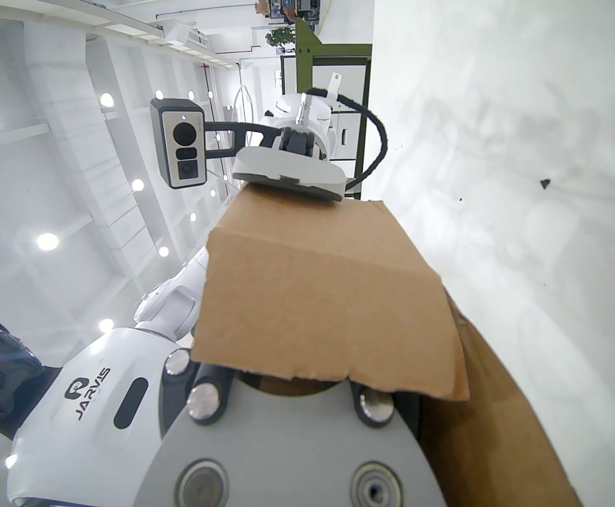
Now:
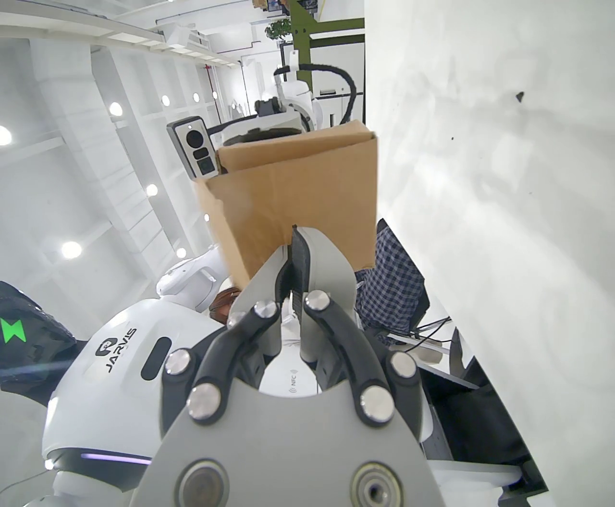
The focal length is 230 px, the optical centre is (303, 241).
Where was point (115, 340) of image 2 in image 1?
[86, 381]
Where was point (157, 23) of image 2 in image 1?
[157, 18]
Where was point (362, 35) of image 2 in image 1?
[366, 59]
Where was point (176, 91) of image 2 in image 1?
[171, 87]
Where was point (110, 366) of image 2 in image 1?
[81, 412]
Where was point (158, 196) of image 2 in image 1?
[144, 191]
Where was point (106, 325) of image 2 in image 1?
[78, 357]
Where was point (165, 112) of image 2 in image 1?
hidden
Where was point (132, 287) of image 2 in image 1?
[109, 285]
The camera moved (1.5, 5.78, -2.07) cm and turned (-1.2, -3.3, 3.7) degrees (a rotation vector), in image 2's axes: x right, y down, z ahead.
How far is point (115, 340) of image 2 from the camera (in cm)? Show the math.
In image 1: (86, 381)
Lens distortion: too large to triangulate
Depth ≈ 33.7 cm
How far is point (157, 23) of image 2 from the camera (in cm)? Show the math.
In image 1: (157, 18)
Lens distortion: too large to triangulate
Depth ≈ 389.2 cm
